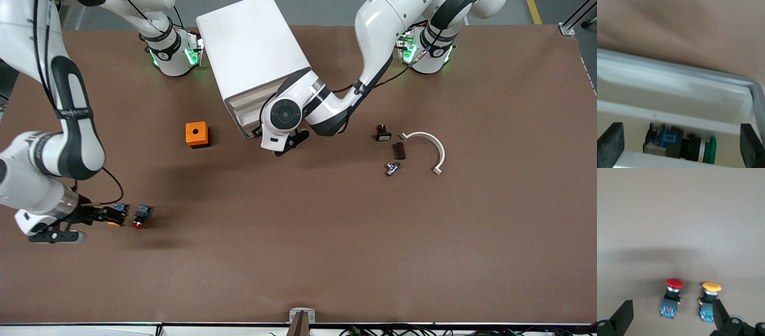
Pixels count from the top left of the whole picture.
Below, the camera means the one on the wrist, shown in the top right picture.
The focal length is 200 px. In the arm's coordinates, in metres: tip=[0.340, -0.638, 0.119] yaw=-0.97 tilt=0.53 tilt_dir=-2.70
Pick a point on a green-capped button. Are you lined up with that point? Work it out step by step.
Green-capped button: at (683, 142)
Where the gripper would land: (694, 50)
Gap right in the picture ≈ -0.005 m
Gap up in the picture ≈ -0.052 m
Picture right, in the arm's axes = (cos(yaw), sin(yaw)) = (cos(-0.97), sin(-0.97)) = (0.565, -0.825)
Picture up, in the arm's axes = (-sin(yaw), cos(yaw)) = (0.825, 0.565)
Move = gap right · picture right + gap up · picture up = -0.005 · (0.565, -0.825) + (-0.052) · (0.825, 0.565) = (-0.046, -0.025) m
Goal = tip + move = (0.340, -0.638) + (-0.046, -0.025) = (0.294, -0.663) m
Length of the move = √((-0.046)² + (-0.025)²) = 0.052 m
Lined up (within 0.02 m)? 0.052 ≥ 0.02, so no
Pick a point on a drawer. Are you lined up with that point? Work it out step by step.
Drawer: at (657, 88)
Where the gripper would land: (694, 50)
Gap right in the picture ≈ -0.052 m
Gap up in the picture ≈ -0.051 m
Picture right, in the arm's axes = (cos(yaw), sin(yaw)) = (cos(-0.97), sin(-0.97)) = (0.565, -0.825)
Picture up, in the arm's axes = (-sin(yaw), cos(yaw)) = (0.825, 0.565)
Move = gap right · picture right + gap up · picture up = -0.052 · (0.565, -0.825) + (-0.051) · (0.825, 0.565) = (-0.071, 0.014) m
Goal = tip + move = (0.340, -0.638) + (-0.071, 0.014) = (0.269, -0.624) m
Length of the move = √((-0.071)² + 0.014²) = 0.072 m
Lined up (within 0.02 m)? 0.072 ≥ 0.02, so no
